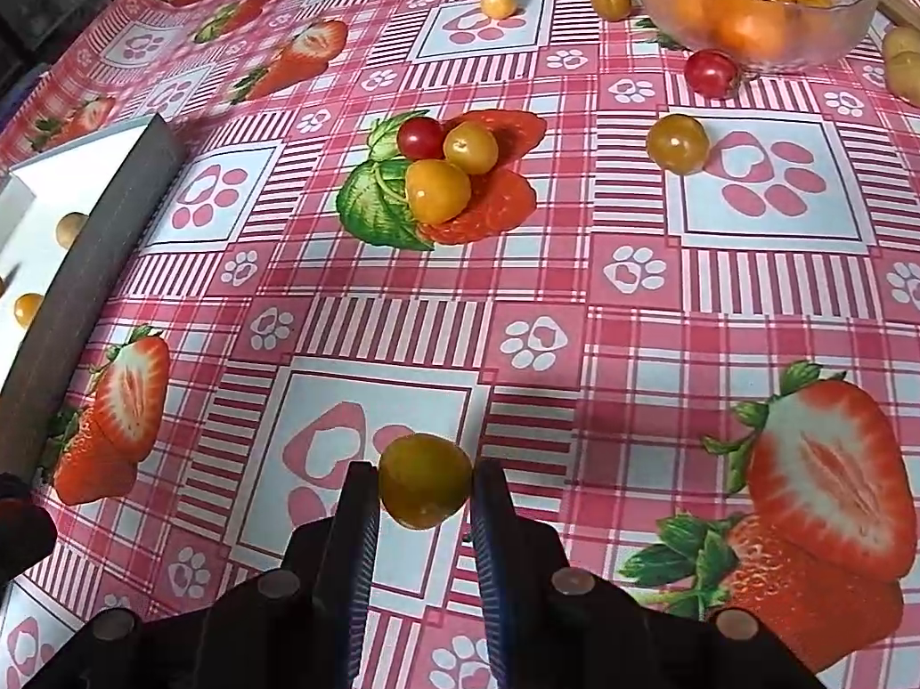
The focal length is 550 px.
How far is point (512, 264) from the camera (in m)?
0.177
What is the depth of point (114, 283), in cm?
25.6
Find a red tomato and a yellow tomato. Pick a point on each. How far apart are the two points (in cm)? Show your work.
Red tomato: at (422, 137), depth ≈ 20.4 cm
Yellow tomato: at (427, 474), depth ≈ 11.7 cm
Offset across the image ≈ 10.9 cm
Depth offset = 20.4 - 11.7 = 8.7 cm
Straight-line distance = √(offset across the image² + depth offset²) = √(10.9² + 8.7²) = 13.9 cm
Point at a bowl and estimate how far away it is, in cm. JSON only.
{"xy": [763, 33], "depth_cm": 15.7}
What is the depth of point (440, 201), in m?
0.184
